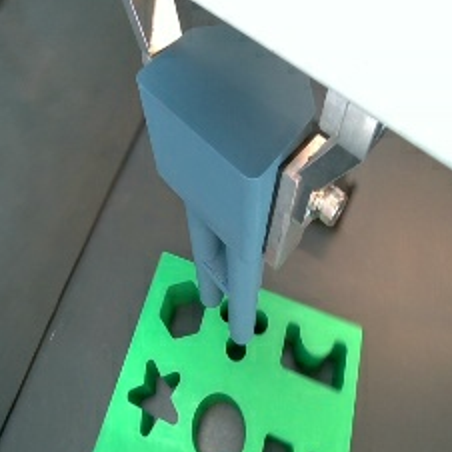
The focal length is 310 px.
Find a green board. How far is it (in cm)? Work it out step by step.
Pixel: (295, 385)
Edge pixels: (125, 366), (348, 443)
Size in pixels = √((348 - 125)² + (443 - 366)²) = 236 px
Real size ≈ 22.6 cm
Depth = focal length × real size / size in pixels = 310 × 22.6 / 236 = 29.7 cm
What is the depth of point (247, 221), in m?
0.130
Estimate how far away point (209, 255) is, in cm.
20.1
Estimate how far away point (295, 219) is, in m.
0.129
